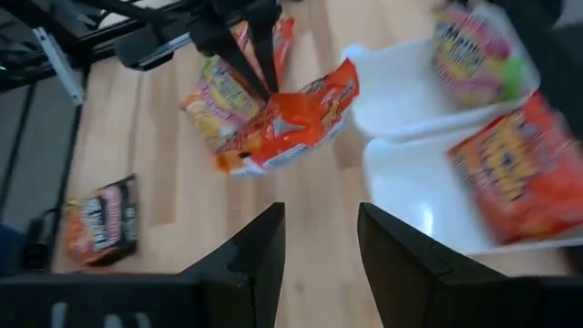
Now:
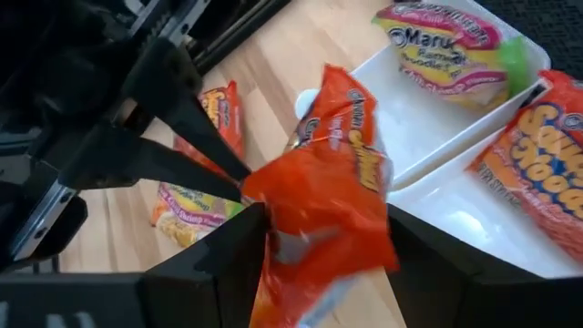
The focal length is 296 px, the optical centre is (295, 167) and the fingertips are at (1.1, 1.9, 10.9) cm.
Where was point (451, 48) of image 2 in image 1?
[475, 52]
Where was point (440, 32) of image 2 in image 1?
[472, 37]
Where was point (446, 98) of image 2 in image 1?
[456, 91]
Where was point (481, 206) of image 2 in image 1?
[445, 180]
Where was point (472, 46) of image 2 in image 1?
[490, 54]
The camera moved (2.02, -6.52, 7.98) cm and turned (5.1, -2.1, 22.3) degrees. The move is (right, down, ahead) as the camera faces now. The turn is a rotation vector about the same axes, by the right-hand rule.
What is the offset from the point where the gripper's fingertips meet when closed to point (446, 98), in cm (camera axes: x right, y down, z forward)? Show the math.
Same point in image 1: (456, 91)
Lens distortion: small
Corrected for the turn = (456, 91) rotated by (-5.1, 2.1, -22.3) degrees = (430, 60)
Shift in y = 60 − 98 = -38 px
Pixels from centre = 60 − 167 = -107 px
Depth = (focal length × move down − pixels from centre × move ahead) ÷ shift = (296 × (-6.52) − (-107) × 7.98) ÷ (-38) = (-1929.92 − (-853.86)) ÷ (-38) = -1076.06 ÷ (-38) = 28.3 cm
Right of the camera ≈ 14.6 cm
Down from the camera ≈ -6.7 cm
From the fingertips = (right, down, depth) − fingertips = (14.6, -6.7, 28.3) − (1.1, 1.9, 10.9) = (13.5, -8.6, 17.4) cm
Is that point where the fingertips would close? no
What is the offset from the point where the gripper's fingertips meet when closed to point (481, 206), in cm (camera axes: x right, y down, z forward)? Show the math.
Same point in image 1: (445, 180)
Lens distortion: small
Corrected for the turn = (445, 180) rotated by (-5.1, 2.1, -22.3) degrees = (457, 145)
Shift in y = 145 − 206 = -61 px
Pixels from centre = 145 − 167 = -22 px
Depth = (focal length × move down − pixels from centre × move ahead) ÷ shift = (296 × (-6.52) − (-22) × 7.98) ÷ (-61) = (-1929.92 − (-175.56)) ÷ (-61) = -1754.36 ÷ (-61) = 28.8 cm
Right of the camera ≈ 18.4 cm
Down from the camera ≈ 3.8 cm
From the fingertips = (right, down, depth) − fingertips = (18.4, 3.8, 28.8) − (1.1, 1.9, 10.9) = (17.3, 1.9, 17.9) cm
Is that point where the fingertips would close? no
